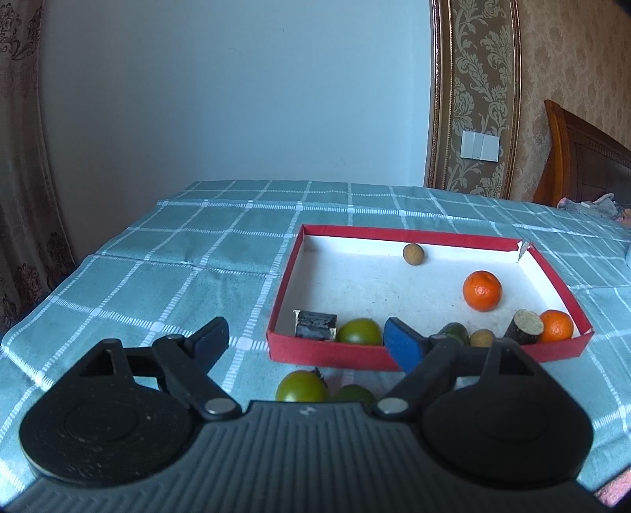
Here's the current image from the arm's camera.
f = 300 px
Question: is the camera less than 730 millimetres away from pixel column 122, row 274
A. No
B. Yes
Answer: B

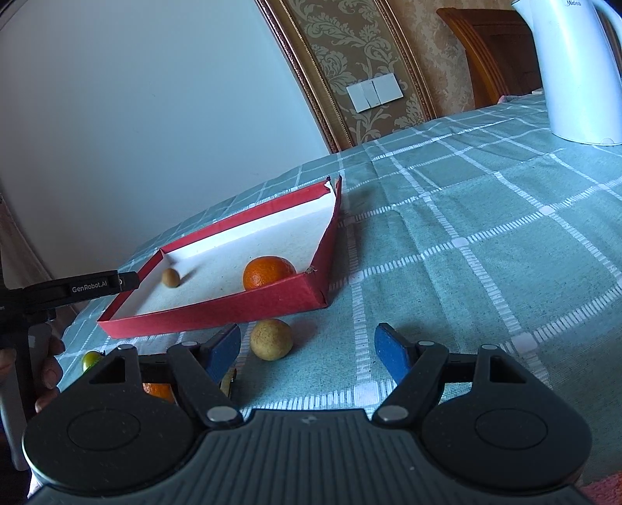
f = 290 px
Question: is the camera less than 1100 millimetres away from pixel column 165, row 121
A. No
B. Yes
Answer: B

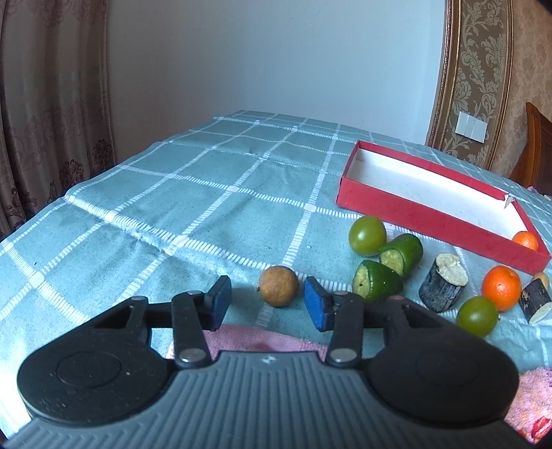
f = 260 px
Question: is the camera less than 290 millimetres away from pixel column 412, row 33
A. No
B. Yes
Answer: A

